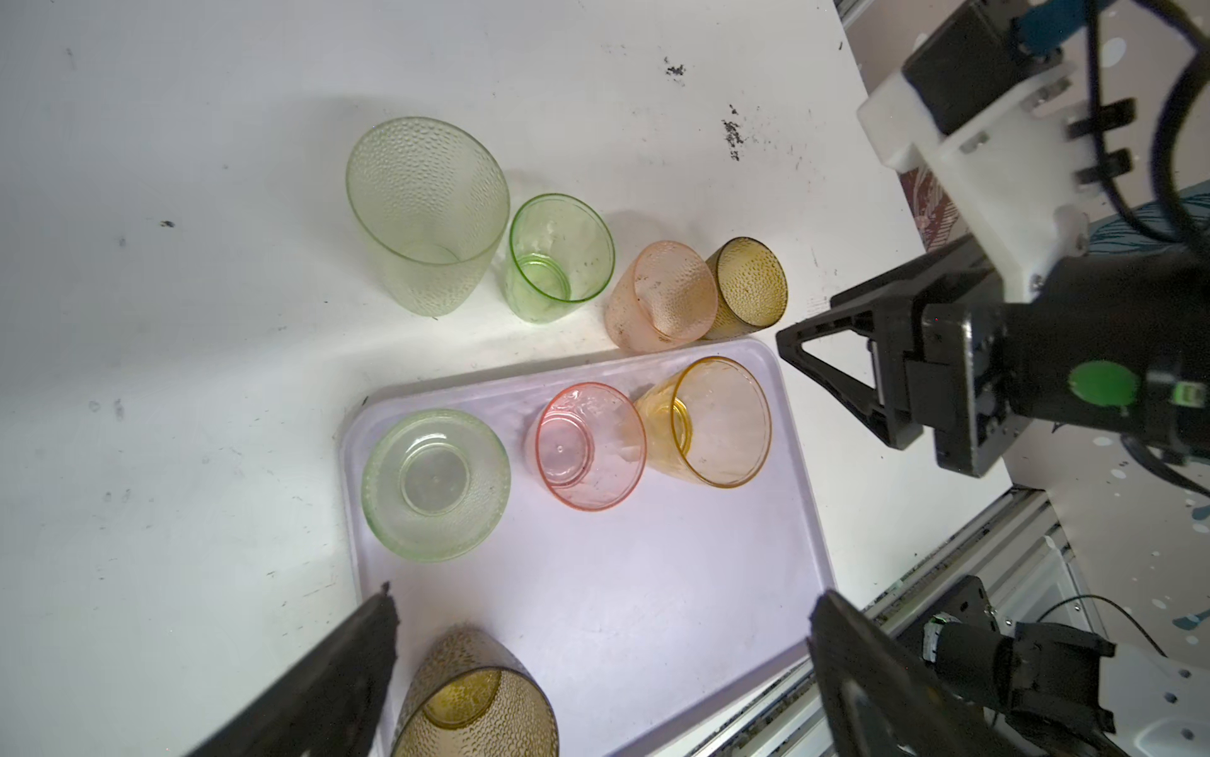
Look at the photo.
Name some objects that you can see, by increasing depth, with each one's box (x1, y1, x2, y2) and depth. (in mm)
- brown textured cup: [392, 627, 559, 757]; 275 mm
- white tray: [341, 339, 834, 757]; 329 mm
- brown textured cup: [703, 237, 788, 339]; 344 mm
- clear green cup: [504, 194, 615, 323]; 348 mm

